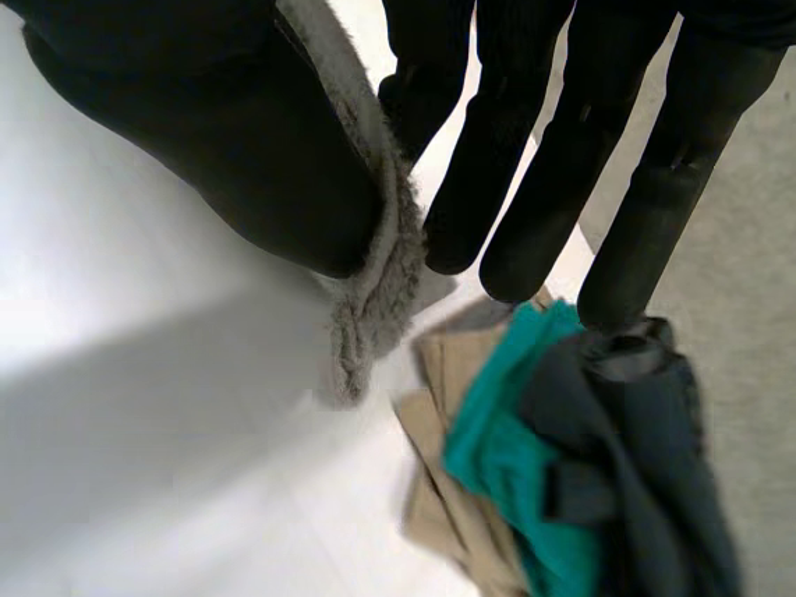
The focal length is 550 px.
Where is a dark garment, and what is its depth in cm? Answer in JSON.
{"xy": [615, 402], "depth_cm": 29.3}
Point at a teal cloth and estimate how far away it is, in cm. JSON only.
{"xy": [494, 455], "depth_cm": 32.3}
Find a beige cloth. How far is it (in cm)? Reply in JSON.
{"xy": [460, 525], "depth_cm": 34.8}
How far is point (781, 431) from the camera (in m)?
0.68
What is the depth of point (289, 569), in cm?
28.6
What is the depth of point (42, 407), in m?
0.23
